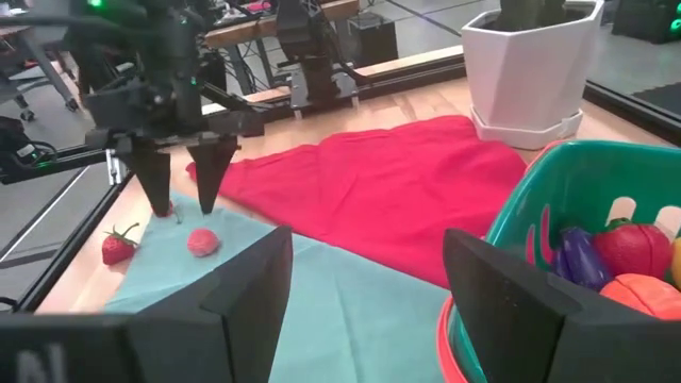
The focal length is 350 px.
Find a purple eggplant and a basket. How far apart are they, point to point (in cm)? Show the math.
Purple eggplant: at (590, 275), depth ≈ 23.6 cm
Basket: at (590, 175), depth ≈ 26.2 cm
Offset across the image ≈ 7.3 cm
Depth offset = 26.2 − 23.6 = 2.6 cm
Straight-line distance = √(offset across the image² + depth offset²) = √(7.3² + 2.6²) = 7.7 cm
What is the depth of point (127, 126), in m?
0.310
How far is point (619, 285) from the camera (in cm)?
20.1
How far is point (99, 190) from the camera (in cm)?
244.6
